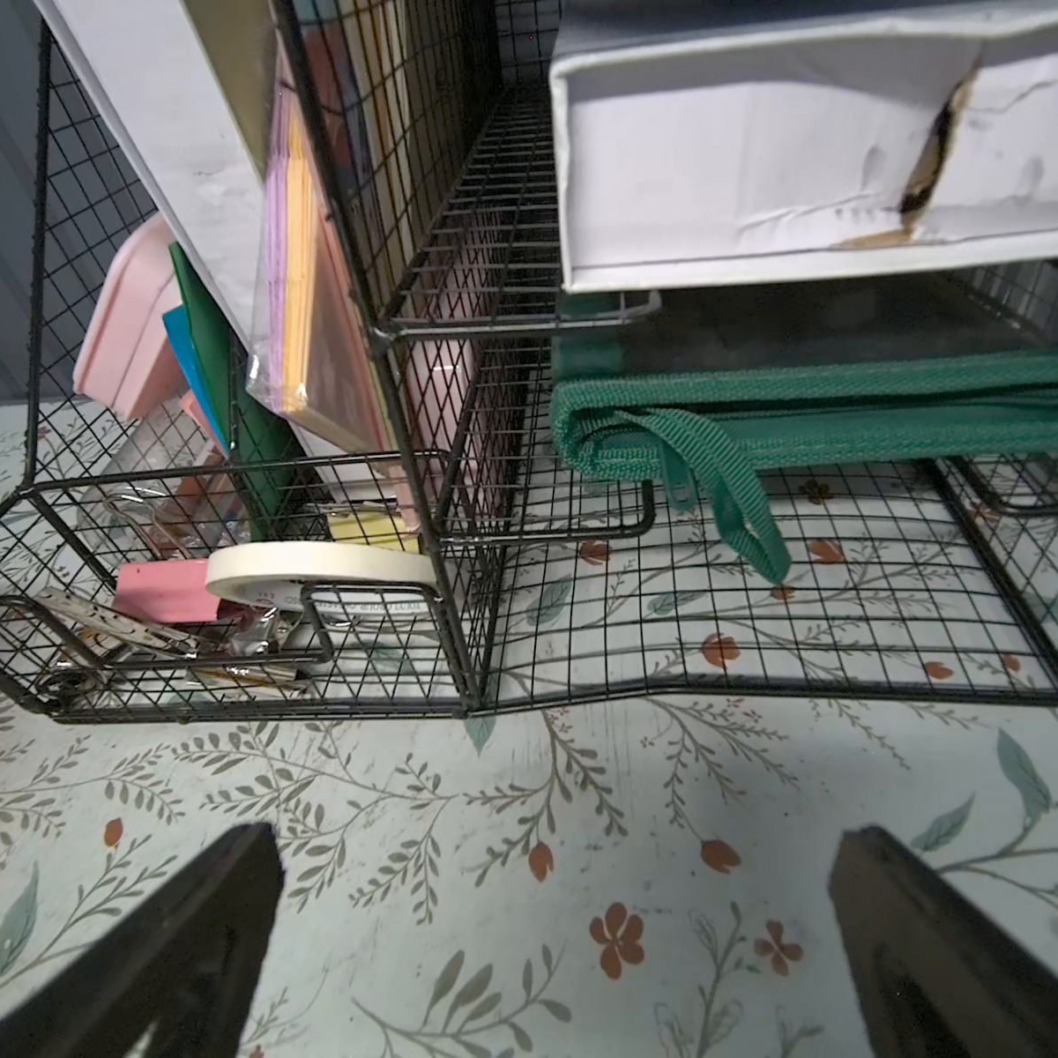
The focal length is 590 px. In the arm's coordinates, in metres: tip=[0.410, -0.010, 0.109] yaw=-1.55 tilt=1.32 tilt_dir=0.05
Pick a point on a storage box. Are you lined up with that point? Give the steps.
Storage box: at (772, 145)
Going straight down, the gripper lands at: (595, 1023)
Gap right in the image ≈ 0.049 m
Gap up in the image ≈ 0.102 m
Image right, in the arm's axes = (cos(yaw), sin(yaw)) = (cos(-1.55), sin(-1.55)) = (0.021, -1.000)
Image up, in the arm's axes = (-sin(yaw), cos(yaw)) = (1.000, 0.021)
Move = gap right × image right + gap up × image up = 0.049 × (0.021, -1.000) + 0.102 × (1.000, 0.021) = (0.103, -0.047) m
Goal = tip + move = (0.410, -0.010) + (0.103, -0.047) = (0.513, -0.057) m
Distance to move = √(0.103² + (-0.047)²) = 0.113 m
Lined up (within 0.02 m)? 0.113 ≥ 0.02, so no
